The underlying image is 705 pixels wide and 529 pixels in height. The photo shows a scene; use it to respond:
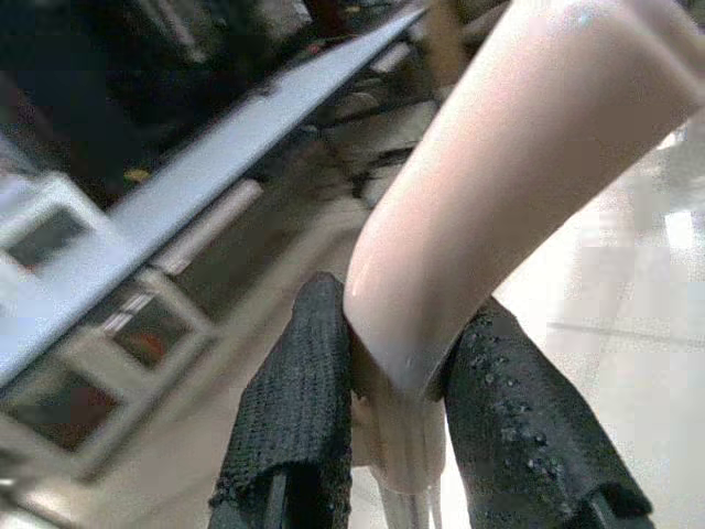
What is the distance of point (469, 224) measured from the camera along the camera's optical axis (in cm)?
6.4

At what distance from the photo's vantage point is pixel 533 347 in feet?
0.223

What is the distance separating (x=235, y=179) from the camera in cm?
81.8

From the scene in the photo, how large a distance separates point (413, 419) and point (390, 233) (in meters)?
0.038

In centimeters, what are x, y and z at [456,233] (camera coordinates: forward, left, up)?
(6.5, -1.5, 0.4)

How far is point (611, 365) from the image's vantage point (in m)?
0.867

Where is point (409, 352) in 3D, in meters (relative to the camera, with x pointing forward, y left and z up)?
(0.075, -0.010, -0.015)

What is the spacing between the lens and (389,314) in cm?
7.3

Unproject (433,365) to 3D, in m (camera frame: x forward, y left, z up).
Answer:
(0.077, -0.014, -0.018)

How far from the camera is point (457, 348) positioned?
7.5 cm

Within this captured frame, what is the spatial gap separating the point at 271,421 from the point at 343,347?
0.052 feet

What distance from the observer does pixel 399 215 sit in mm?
70

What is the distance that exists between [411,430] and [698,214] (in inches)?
47.83

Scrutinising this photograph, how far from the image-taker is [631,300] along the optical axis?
3.084ft

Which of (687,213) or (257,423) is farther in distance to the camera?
(687,213)

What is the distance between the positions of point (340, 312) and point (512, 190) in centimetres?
3.4

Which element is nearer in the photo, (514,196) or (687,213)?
(514,196)

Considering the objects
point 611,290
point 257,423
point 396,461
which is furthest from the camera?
point 611,290

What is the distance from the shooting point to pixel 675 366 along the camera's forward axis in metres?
0.811

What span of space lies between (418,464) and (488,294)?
0.048 metres

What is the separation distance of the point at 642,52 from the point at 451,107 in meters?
0.024

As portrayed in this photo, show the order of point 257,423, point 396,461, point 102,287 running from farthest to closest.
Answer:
point 102,287
point 396,461
point 257,423

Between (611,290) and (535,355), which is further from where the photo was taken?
(611,290)
